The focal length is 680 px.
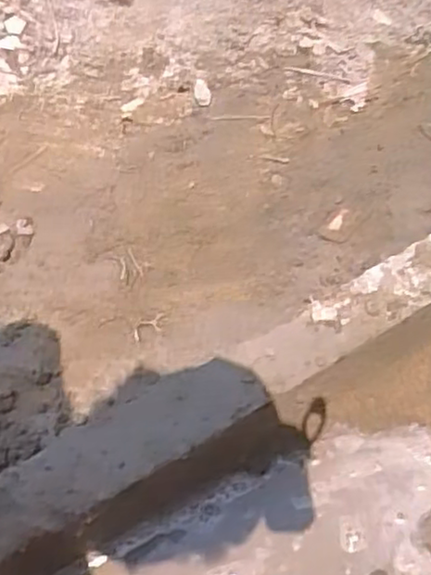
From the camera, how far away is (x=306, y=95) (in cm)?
103.6

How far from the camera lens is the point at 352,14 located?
113.4cm

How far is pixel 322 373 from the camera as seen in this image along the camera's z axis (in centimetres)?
66.7

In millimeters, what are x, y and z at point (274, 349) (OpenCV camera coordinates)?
(59, 60, 670)

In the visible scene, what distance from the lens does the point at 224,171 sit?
971 millimetres

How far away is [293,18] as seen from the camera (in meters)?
1.140

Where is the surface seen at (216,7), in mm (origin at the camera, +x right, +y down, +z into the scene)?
(1, -506, 1183)

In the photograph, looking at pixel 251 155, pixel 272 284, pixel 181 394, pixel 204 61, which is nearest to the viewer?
pixel 181 394

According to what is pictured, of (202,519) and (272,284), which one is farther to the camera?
(272,284)

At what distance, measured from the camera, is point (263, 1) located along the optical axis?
117.9cm

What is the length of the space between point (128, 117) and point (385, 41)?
44.7 centimetres

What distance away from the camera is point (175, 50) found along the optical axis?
44.23 inches

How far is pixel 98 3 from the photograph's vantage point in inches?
46.43

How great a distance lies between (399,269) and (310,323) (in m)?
0.115

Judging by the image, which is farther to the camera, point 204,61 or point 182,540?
point 204,61

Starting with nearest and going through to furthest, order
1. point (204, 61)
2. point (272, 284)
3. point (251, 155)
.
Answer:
1. point (272, 284)
2. point (251, 155)
3. point (204, 61)

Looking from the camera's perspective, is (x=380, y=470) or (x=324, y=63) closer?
(x=380, y=470)

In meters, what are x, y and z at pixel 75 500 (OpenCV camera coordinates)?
(-0.121, 0.184, 0.624)

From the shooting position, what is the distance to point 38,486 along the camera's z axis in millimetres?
635

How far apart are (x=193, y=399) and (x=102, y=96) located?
24.15 inches

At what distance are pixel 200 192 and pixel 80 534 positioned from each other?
476mm

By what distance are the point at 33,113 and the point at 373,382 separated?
68.7 centimetres

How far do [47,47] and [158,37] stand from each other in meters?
0.194
